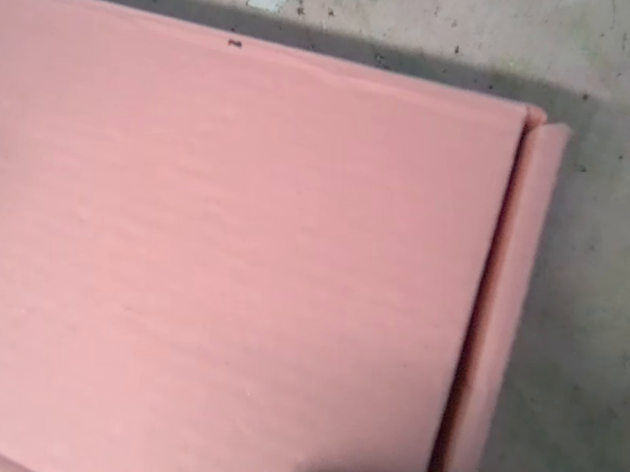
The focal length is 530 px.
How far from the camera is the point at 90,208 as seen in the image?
12.4cm

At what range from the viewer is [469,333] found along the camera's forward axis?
0.104 metres

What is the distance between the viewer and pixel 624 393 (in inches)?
5.18

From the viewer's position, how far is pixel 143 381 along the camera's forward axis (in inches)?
4.52

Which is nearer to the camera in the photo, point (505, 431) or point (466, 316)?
point (466, 316)

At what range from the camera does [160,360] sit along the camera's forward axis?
11.5cm

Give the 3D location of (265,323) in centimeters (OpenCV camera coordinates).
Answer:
(-1.0, 1.7, 11.1)

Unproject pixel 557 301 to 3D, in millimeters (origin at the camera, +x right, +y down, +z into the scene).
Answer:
(64, 16, 139)

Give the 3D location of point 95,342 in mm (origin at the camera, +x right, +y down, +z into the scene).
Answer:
(-48, 22, 119)

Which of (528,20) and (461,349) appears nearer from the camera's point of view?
(461,349)

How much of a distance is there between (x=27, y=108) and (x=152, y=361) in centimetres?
6.7

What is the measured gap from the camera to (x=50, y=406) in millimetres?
119

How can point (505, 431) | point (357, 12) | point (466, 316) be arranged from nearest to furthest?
point (466, 316) → point (505, 431) → point (357, 12)

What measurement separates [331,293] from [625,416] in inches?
3.28

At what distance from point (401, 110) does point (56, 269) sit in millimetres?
84

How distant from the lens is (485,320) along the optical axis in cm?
10.2

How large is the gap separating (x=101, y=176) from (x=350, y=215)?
5.9 cm

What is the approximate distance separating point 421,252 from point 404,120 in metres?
0.026

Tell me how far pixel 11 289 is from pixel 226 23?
0.325 feet

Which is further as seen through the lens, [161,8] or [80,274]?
[161,8]

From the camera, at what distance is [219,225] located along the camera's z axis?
11.7 cm

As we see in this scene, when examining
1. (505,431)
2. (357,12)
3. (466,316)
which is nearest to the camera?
(466,316)

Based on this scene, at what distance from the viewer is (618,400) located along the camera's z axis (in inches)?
5.19
